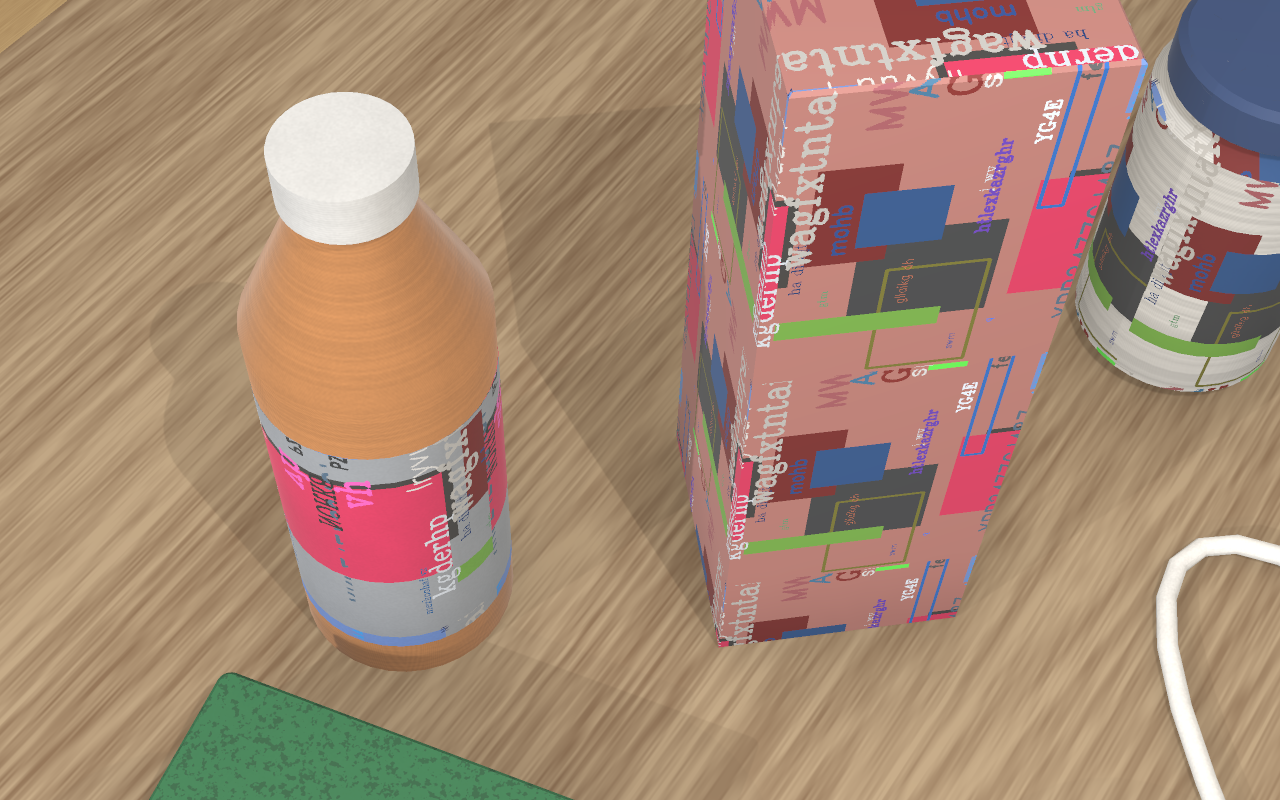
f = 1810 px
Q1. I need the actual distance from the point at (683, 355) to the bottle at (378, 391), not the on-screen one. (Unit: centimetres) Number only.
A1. 13.2

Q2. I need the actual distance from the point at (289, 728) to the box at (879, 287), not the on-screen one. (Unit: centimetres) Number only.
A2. 19.1

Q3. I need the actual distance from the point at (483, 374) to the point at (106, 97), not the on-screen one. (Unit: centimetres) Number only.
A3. 26.7

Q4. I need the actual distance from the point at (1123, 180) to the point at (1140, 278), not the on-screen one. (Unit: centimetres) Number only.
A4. 2.9

